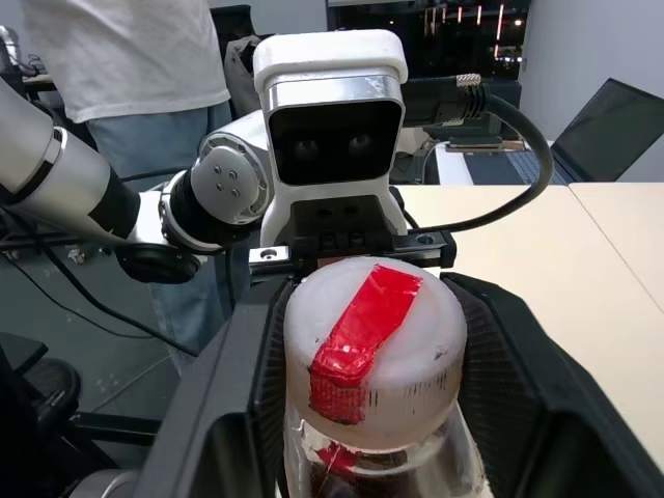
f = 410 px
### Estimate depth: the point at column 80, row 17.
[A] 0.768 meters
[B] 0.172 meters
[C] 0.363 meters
[A] 0.768 meters

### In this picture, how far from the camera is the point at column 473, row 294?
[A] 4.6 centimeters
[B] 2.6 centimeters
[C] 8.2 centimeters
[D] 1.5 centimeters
[C] 8.2 centimeters

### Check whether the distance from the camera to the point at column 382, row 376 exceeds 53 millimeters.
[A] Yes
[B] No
[A] Yes

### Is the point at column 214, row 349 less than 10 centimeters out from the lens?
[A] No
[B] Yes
[B] Yes

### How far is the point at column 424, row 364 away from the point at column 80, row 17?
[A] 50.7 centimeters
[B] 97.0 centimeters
[B] 97.0 centimeters

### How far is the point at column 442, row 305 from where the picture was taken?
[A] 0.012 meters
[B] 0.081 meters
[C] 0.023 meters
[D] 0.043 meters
[B] 0.081 meters

